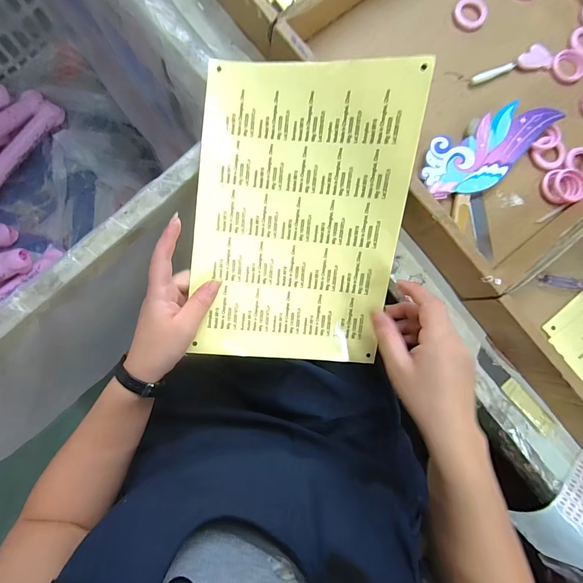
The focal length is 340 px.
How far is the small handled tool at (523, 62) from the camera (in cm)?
38.4
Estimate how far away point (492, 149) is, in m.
0.359
